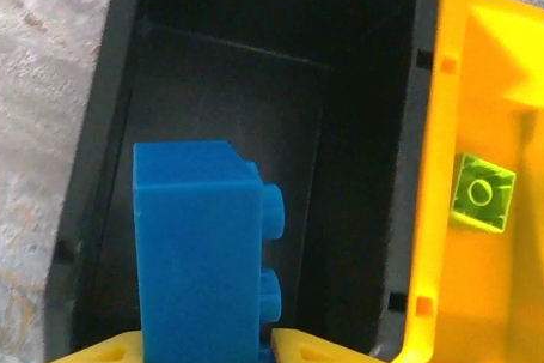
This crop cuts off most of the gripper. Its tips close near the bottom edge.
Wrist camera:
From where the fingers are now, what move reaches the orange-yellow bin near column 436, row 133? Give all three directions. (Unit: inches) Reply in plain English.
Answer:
I'd say 3 inches right, 1 inch up and 4 inches forward.
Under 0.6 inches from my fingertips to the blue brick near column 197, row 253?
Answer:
no
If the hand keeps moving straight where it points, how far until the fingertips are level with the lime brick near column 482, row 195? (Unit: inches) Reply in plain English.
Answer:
6 inches ahead.
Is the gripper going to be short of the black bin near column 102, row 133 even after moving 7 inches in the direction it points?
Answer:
no
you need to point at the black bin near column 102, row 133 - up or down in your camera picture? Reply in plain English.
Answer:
Up in the wrist-cam view.
